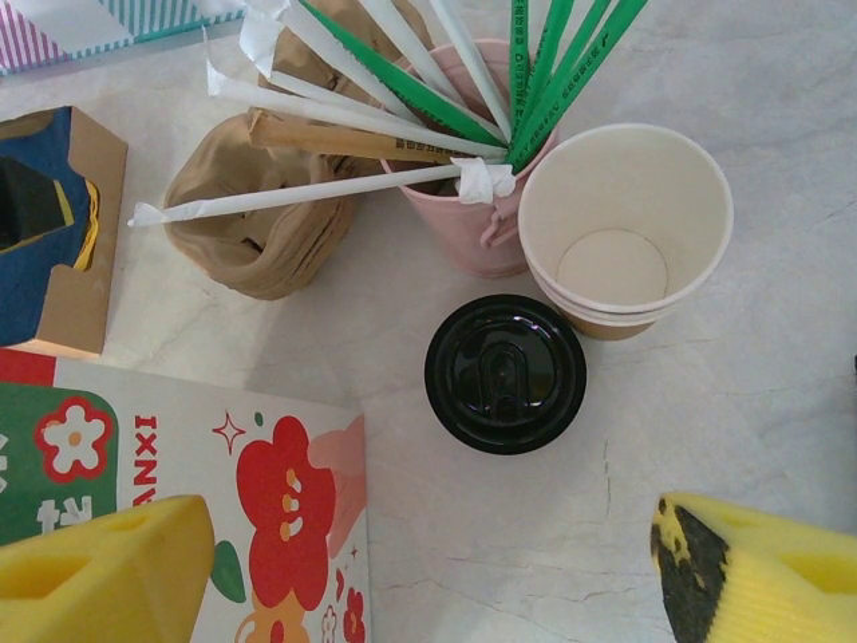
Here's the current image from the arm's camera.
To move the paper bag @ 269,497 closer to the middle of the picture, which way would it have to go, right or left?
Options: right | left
right
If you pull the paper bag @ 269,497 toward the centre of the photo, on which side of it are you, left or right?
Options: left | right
right
